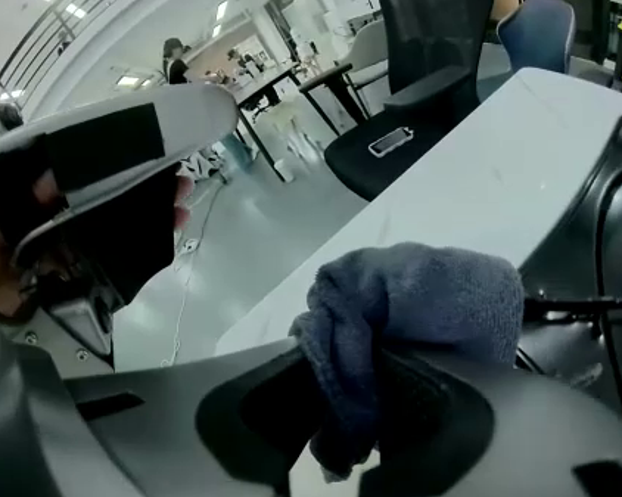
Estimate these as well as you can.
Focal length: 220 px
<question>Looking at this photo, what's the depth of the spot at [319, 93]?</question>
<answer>194.5 cm</answer>
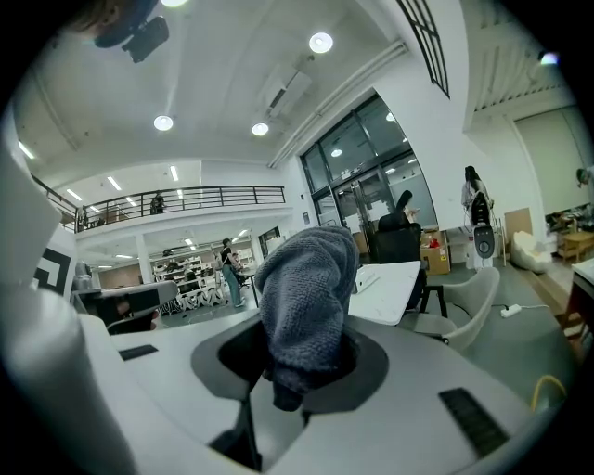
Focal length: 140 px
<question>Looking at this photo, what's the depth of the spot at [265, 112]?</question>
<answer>372.5 cm</answer>
